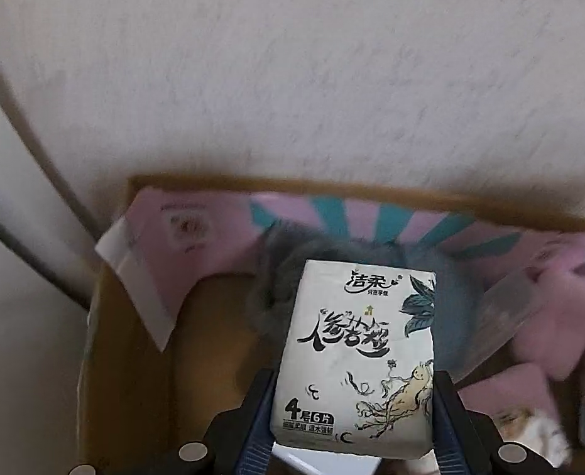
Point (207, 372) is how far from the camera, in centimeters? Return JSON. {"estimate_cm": 24.4}
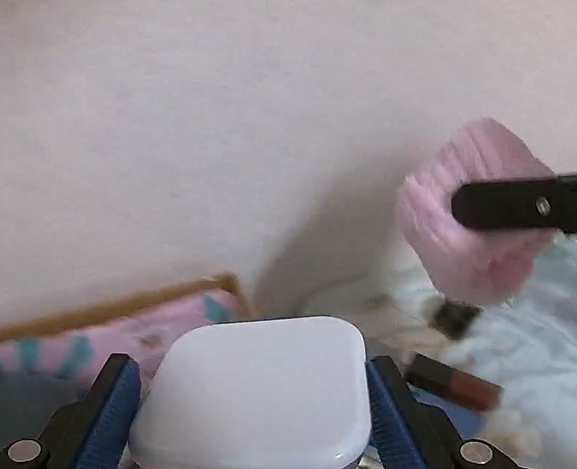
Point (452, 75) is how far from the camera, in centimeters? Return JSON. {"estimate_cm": 30.8}
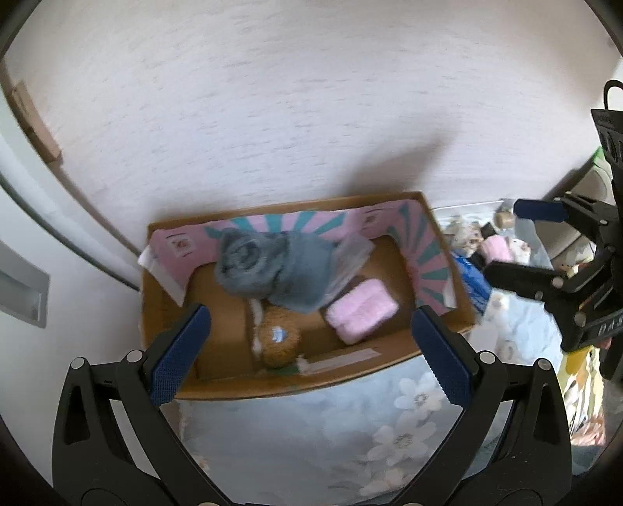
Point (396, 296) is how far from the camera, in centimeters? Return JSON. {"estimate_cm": 30.8}
